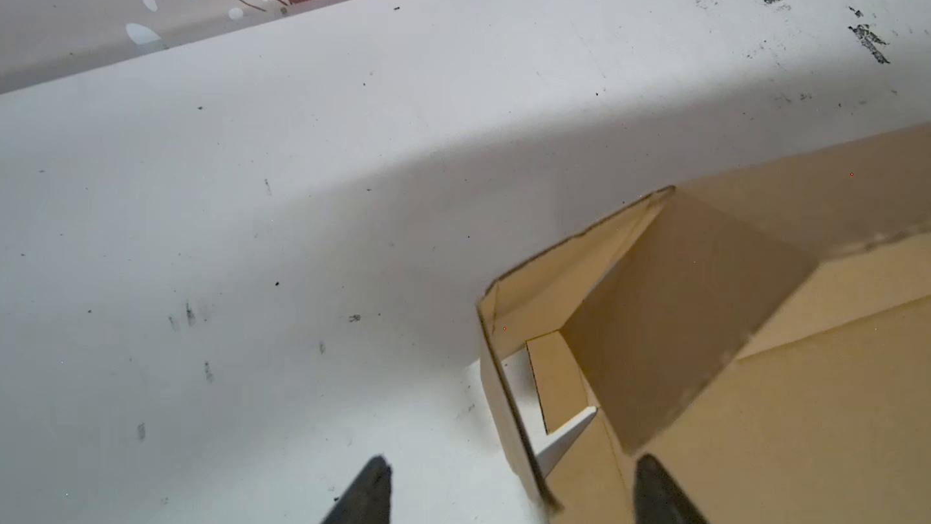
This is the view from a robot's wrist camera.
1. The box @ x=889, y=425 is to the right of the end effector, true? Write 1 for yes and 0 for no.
1
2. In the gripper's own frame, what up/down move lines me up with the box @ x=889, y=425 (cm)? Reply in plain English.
In the end effector's frame, the vertical correction needed to align with the box @ x=889, y=425 is 12.7 centimetres down.
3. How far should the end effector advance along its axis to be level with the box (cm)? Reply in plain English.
The fingertips would draw level with the box after a forward move of 11.9 centimetres.
